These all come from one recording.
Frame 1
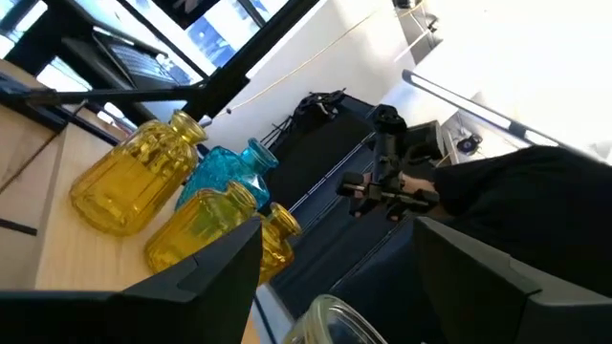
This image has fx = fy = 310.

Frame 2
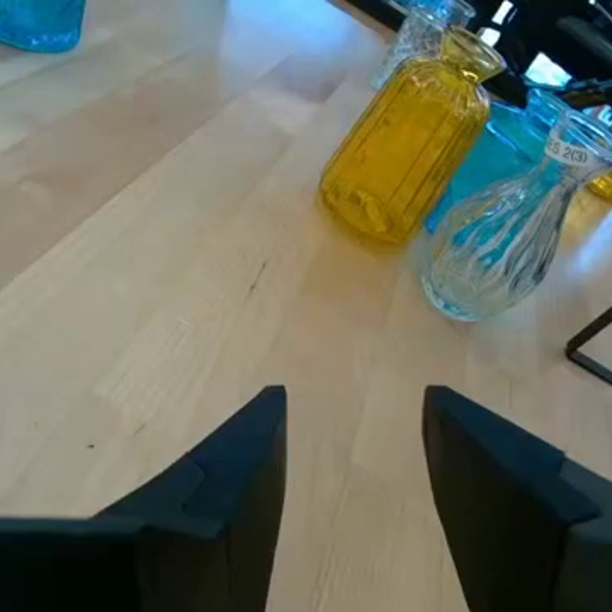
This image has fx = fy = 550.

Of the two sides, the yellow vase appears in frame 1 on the left.
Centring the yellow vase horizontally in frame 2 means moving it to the left.
